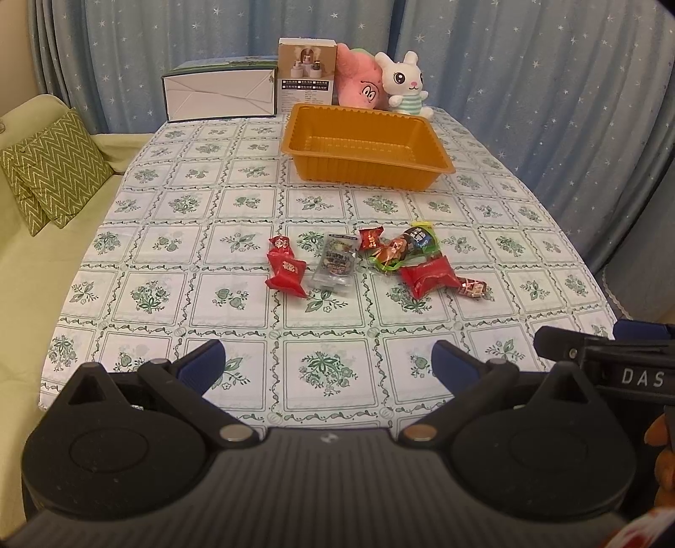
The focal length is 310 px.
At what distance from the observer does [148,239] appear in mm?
379

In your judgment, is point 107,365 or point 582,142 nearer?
point 107,365

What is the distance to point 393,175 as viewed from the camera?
0.47m

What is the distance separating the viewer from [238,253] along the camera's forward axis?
37.6 cm

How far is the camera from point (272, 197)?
457 millimetres

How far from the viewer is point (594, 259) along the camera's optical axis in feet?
3.46

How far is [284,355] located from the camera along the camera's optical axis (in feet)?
0.96

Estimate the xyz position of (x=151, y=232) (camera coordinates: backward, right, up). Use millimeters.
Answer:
(-387, -246, 47)

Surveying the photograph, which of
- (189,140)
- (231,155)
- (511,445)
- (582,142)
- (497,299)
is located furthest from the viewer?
(582,142)

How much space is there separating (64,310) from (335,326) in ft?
1.10

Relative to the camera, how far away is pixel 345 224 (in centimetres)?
43.0

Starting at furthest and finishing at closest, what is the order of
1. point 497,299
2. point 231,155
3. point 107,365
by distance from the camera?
1. point 231,155
2. point 497,299
3. point 107,365

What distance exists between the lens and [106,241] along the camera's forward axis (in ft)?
1.20

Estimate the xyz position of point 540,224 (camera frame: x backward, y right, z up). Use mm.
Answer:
(-484, 393, 79)

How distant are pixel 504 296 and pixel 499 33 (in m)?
0.87

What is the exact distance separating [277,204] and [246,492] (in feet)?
1.41

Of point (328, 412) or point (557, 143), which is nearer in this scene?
point (328, 412)

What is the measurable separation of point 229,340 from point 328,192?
0.28m

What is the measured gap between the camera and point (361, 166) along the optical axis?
456 millimetres

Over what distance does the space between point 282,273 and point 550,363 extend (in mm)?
331

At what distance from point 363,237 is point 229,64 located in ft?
1.81

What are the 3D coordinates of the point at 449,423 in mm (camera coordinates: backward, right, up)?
(-63, 28, -37)

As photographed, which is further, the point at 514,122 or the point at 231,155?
the point at 514,122
